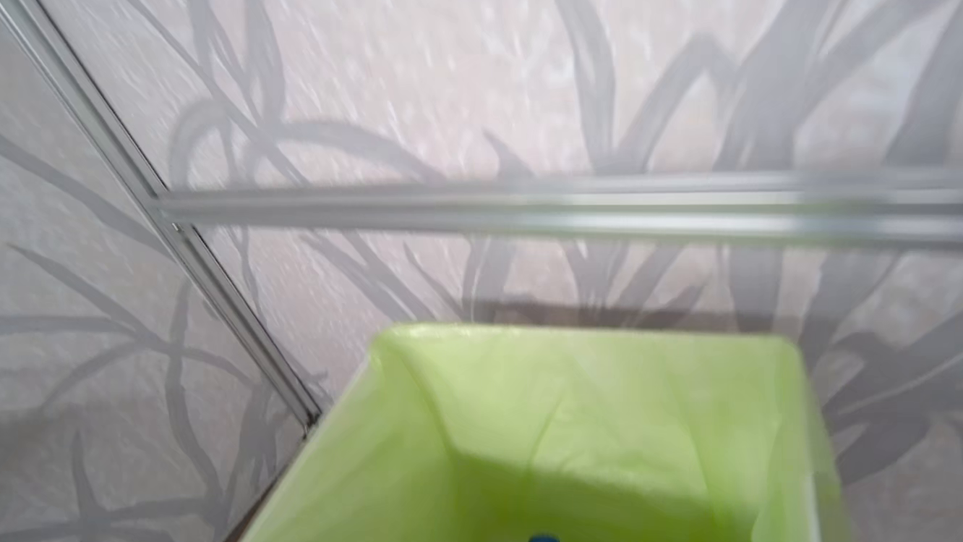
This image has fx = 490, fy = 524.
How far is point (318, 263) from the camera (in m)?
0.582
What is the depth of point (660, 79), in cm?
28.0
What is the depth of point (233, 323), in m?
0.741
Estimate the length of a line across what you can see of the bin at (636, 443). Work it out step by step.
Actual size ≈ 31.3 cm
Edges: (248, 530), (849, 530)
Size in the image = 849 - 248 = 601 px
